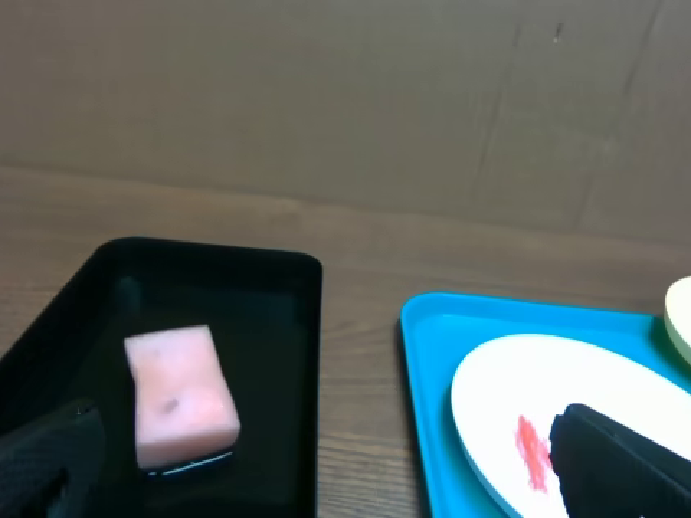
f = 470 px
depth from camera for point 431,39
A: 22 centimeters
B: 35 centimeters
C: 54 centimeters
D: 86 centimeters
C
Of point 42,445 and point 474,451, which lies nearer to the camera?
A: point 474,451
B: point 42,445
B
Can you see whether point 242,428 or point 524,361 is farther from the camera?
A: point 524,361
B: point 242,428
A
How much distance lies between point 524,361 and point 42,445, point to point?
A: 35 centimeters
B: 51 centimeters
A
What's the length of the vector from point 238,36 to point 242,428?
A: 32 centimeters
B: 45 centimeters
B
